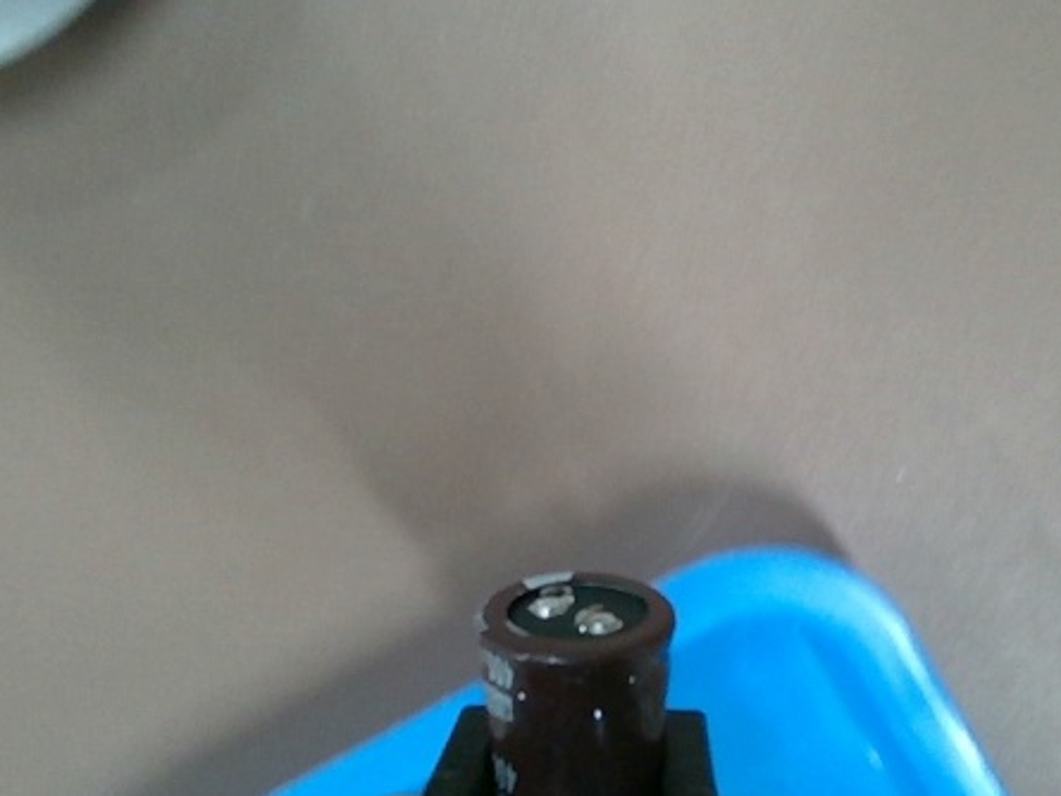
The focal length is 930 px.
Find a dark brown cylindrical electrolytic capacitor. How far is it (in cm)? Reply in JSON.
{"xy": [575, 644], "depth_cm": 13.2}
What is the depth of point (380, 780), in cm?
20.7
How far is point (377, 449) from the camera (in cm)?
22.9
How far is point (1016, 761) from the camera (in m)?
0.235
